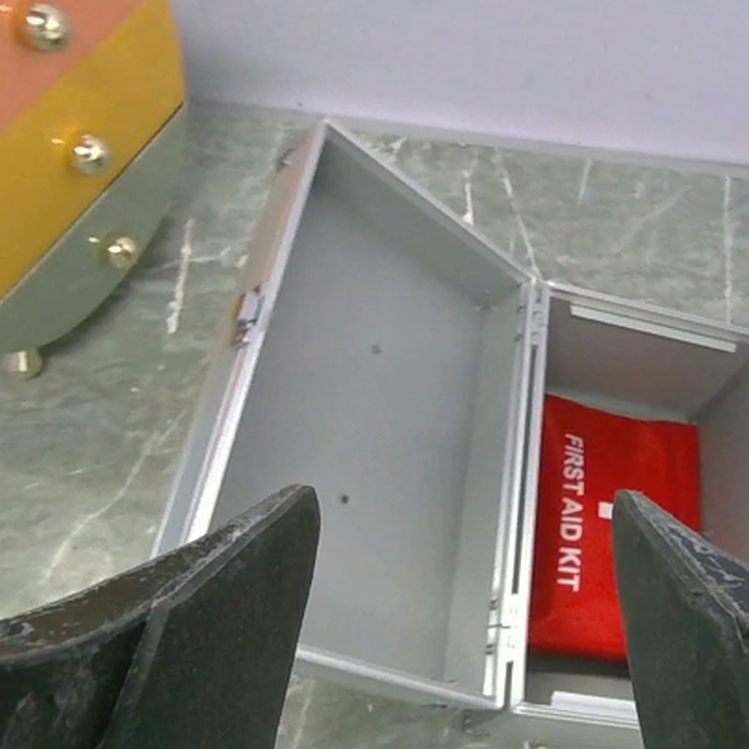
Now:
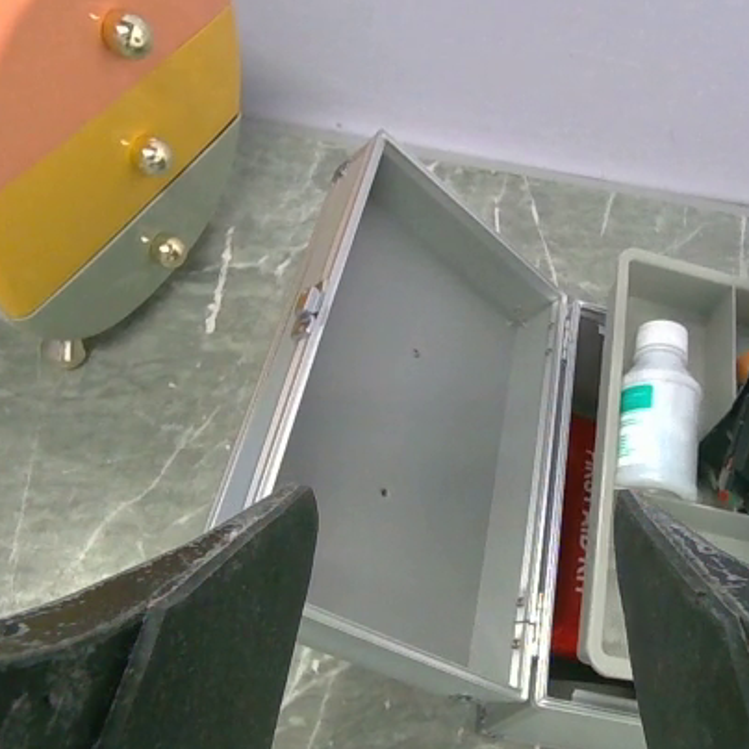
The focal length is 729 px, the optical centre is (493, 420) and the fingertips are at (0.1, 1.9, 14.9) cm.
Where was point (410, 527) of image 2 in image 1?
[375, 533]
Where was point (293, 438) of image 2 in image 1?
[235, 452]
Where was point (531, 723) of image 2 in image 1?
[511, 726]
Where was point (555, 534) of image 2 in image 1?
[529, 530]
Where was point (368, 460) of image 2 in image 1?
[325, 466]
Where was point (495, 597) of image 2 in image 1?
[469, 600]
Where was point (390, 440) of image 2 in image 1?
[349, 443]
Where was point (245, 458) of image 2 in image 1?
[182, 480]
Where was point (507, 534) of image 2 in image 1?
[478, 533]
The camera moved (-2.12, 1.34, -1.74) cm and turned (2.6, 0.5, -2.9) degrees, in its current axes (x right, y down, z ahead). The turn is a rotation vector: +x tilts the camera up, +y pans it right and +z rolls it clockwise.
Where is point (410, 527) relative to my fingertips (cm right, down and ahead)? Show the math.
In image 1: (375, 533)
Lens distortion: small
With the camera's turn undone = (375, 533) rotated by (-2.6, -0.5, 2.9) degrees = (361, 561)
Parallax in x = 361 - 410 = -49 px
Pixels from centre = 361 - 493 = -132 px
Depth = (focal length * move right - pixels from centre * move ahead) / parallax = (729 * (-2.12) - (-132) * (-1.74)) / (-49) = (-1545.48 - 229.68) / (-49) = -1775.16 / (-49) = 36.2 cm
Right of the camera = (x - centre x) * depth / focal length = (410 - 493) * 36.2 / 729 = -4.1 cm
Down from the camera = (y - centre y) * depth / focal length = (527 - 420) * 36.2 / 729 = 5.3 cm
From the fingertips = (right, down, depth) - fingertips = (-4.1, 5.3, 36.2) - (0.1, 1.9, 14.9) = (-4.2, 3.4, 21.3) cm
Would the fingertips close on that exact spot? no
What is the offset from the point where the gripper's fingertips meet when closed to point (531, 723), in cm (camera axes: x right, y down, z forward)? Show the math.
In image 1: (511, 726)
Lens distortion: small
With the camera's turn undone = (511, 726) rotated by (-2.6, -0.5, 2.9) degrees = (488, 766)
Parallax in x = 488 - 531 = -43 px
Pixels from centre = 488 - 493 = -5 px
Depth = (focal length * move right - pixels from centre * move ahead) / parallax = (729 * (-2.12) - (-5) * (-1.74)) / (-43) = (-1545.48 - 8.7) / (-43) = -1554.18 / (-43) = 36.1 cm
Right of the camera = (x - centre x) * depth / focal length = (531 - 493) * 36.1 / 729 = 1.9 cm
Down from the camera = (y - centre y) * depth / focal length = (723 - 420) * 36.1 / 729 = 15.0 cm
From the fingertips = (right, down, depth) - fingertips = (1.9, 15.0, 36.1) - (0.1, 1.9, 14.9) = (1.8, 13.1, 21.2) cm
Would the fingertips close on that exact spot? no
